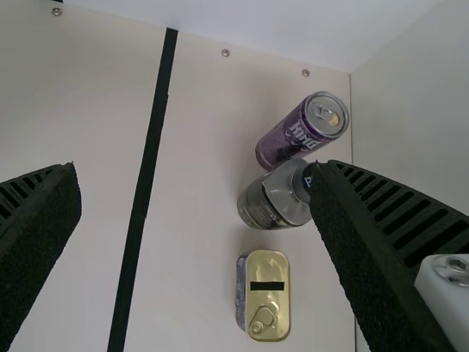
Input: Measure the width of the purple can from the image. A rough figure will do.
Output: 5 centimetres
